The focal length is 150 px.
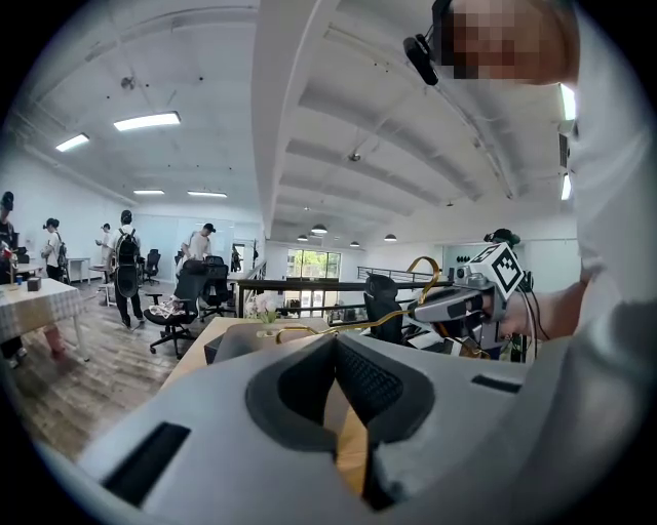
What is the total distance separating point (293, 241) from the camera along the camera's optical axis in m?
6.069

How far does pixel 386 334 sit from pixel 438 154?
3626mm

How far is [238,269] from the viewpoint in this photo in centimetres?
502.0

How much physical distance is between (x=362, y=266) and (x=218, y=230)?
5535 mm

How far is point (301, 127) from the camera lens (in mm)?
2428

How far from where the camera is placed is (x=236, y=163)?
3.425m

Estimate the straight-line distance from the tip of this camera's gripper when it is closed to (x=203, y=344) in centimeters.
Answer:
87.0

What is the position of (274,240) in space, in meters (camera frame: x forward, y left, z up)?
(6.056, 2.229, 0.809)

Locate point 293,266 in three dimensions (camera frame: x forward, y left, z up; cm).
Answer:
(603.3, 144.6, -22.8)

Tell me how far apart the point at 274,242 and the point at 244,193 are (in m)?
2.184

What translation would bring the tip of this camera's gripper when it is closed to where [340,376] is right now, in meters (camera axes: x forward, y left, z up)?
(-0.015, 0.000, -0.030)

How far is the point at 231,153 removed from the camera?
117.67 inches

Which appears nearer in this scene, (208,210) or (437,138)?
(437,138)

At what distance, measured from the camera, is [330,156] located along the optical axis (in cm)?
323.7

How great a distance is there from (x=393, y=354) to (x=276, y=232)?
647.8 cm

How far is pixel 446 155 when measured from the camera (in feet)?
8.161

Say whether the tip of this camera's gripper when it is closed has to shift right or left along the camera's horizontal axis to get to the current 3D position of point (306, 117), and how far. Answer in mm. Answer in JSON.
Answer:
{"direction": "left", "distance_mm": 419}

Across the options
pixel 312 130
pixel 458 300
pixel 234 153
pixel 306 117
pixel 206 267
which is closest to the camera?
pixel 458 300

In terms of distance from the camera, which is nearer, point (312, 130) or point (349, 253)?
point (312, 130)

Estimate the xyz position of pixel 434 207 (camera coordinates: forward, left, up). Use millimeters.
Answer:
(5003, -3938, 1982)

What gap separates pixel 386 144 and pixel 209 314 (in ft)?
15.617

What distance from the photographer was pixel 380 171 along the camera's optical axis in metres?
3.716

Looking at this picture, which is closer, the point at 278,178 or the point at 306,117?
the point at 306,117

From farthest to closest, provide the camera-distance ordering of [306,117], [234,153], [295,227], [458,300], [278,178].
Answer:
[295,227], [278,178], [234,153], [306,117], [458,300]

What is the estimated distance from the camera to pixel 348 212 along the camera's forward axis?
5769 millimetres

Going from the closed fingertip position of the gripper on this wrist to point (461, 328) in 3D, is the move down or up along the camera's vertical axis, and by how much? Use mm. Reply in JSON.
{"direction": "down", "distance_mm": 53}

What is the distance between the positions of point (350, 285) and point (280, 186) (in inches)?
171.99
